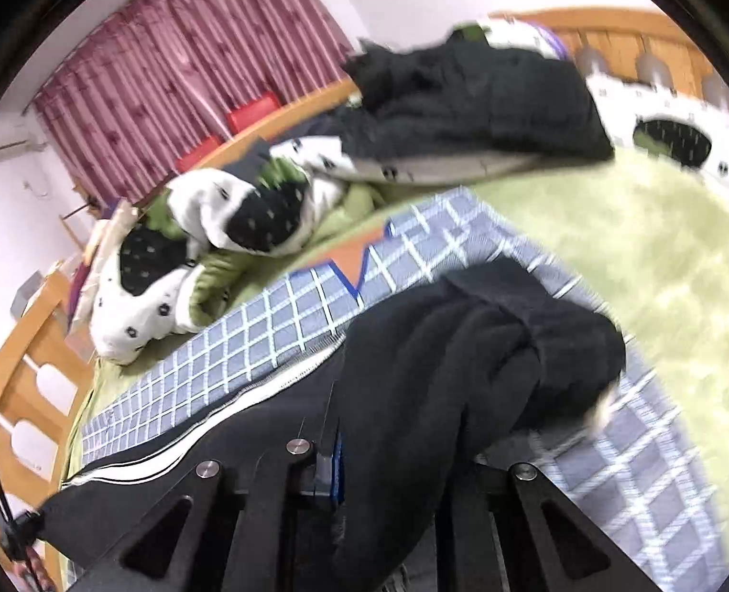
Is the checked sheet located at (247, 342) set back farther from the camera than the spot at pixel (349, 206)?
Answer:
no
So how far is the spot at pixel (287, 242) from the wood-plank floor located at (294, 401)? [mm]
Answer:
no wood-plank floor in view
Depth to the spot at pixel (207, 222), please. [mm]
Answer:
411 mm
